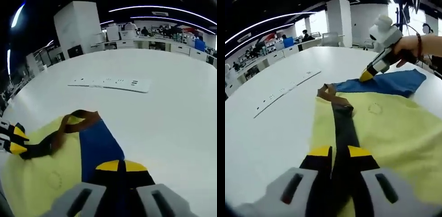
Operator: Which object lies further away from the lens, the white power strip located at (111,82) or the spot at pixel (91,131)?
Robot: The white power strip located at (111,82), I'd say.
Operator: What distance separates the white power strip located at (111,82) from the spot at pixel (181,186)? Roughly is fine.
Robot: 29 cm
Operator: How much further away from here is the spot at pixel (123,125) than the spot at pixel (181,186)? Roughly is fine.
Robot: 10 cm farther.
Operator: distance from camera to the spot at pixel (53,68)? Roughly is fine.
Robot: That's 95 cm.
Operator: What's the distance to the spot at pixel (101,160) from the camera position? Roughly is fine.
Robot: About 11 cm from the camera.
